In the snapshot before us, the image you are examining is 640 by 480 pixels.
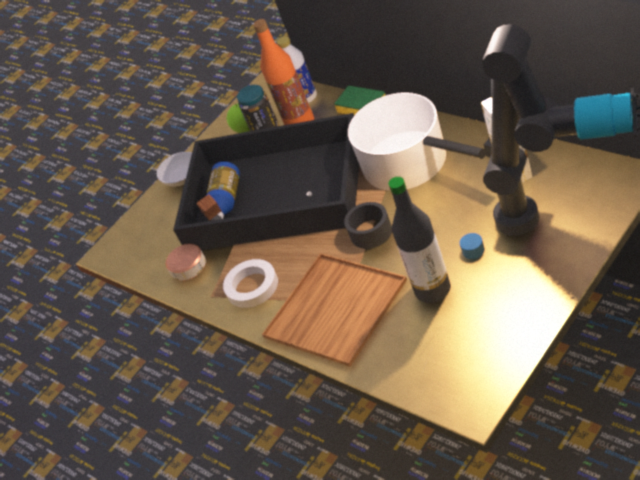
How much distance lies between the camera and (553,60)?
2.387 m

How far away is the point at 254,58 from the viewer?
4.033 m

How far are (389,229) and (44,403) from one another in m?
1.351

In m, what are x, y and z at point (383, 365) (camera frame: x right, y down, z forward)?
(0.122, 0.241, 2.076)

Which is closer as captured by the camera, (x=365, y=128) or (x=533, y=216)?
(x=533, y=216)

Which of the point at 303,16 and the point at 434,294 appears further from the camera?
the point at 303,16

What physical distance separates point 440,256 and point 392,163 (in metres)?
0.323

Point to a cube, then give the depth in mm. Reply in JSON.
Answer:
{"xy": [209, 207], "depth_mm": 2416}

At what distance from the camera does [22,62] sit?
4.524m

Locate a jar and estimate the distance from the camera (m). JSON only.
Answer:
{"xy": [256, 108], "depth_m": 2.574}

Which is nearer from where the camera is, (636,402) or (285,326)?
(285,326)

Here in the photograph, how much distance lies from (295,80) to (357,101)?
16.3 centimetres

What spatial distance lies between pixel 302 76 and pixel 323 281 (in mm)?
633

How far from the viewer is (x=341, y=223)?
92.78 inches

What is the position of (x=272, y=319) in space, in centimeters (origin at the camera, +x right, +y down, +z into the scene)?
(-9.8, 16.4, 222.8)

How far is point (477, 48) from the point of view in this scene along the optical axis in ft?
8.235

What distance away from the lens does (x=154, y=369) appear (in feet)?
10.147

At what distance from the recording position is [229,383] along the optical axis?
297.3 centimetres

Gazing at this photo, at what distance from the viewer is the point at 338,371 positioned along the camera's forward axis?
209.8 cm
